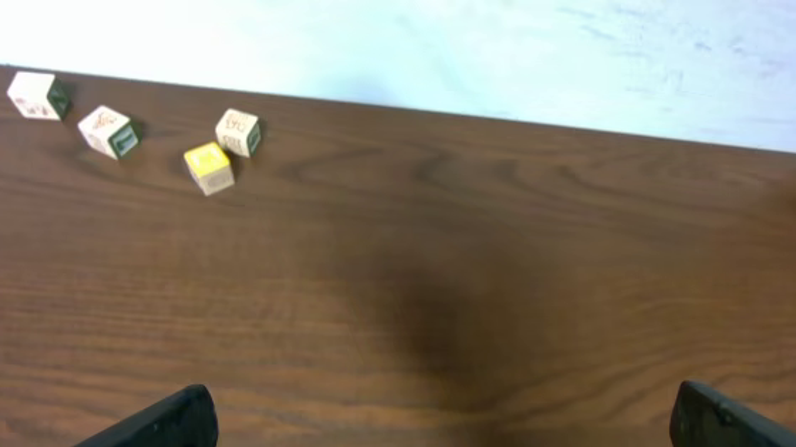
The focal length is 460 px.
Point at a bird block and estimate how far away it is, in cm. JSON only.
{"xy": [37, 94], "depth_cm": 42.4}
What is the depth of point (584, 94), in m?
0.532
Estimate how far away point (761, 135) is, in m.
0.602
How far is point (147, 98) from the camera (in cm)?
47.9
